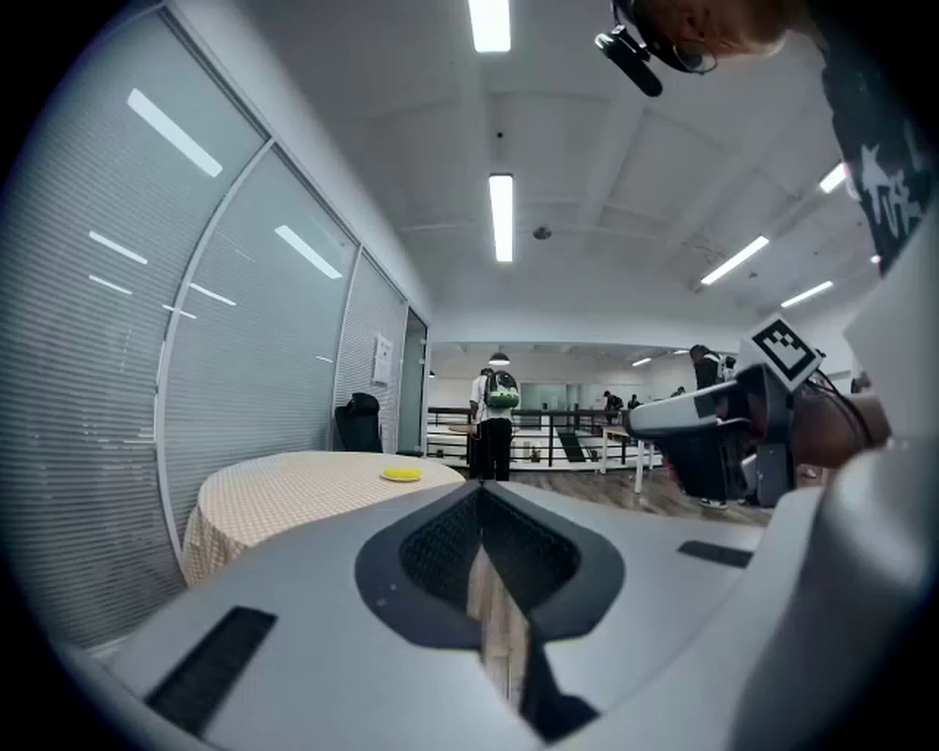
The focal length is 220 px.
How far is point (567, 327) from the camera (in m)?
3.371
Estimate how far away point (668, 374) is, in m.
4.019
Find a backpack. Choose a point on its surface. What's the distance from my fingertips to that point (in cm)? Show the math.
Where the fingertips would meet: pixel (487, 477), depth: about 11.0 cm
Backpack: pixel (501, 385), depth: about 211.9 cm
Ahead = object depth - fingertip depth = 211.9 - 11.0 = 200.9 cm
Right of the fingertips: about 27.0 cm
Down from the fingertips: about 4.3 cm
Straight-line distance = sqrt(ahead^2 + right^2 + down^2) = sqrt(200.9^2 + 27.0^2 + 4.3^2) = 202.8 cm
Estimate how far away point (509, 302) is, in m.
3.530
